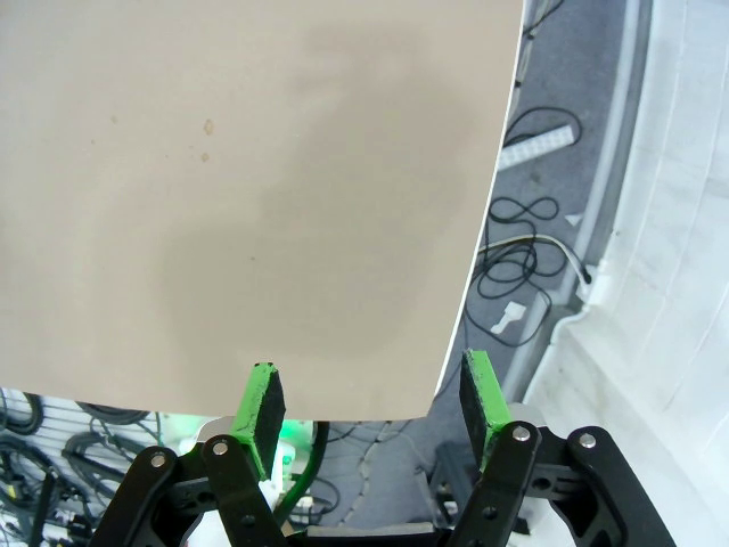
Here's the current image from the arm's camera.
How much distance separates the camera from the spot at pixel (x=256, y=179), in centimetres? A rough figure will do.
Around 29 cm.

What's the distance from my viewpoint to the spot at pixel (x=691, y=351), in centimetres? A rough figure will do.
Around 94 cm.

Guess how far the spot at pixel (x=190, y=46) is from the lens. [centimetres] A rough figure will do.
Around 24 cm.

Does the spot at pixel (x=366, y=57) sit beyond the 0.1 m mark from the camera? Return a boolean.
True

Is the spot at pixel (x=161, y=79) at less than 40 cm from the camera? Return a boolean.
True

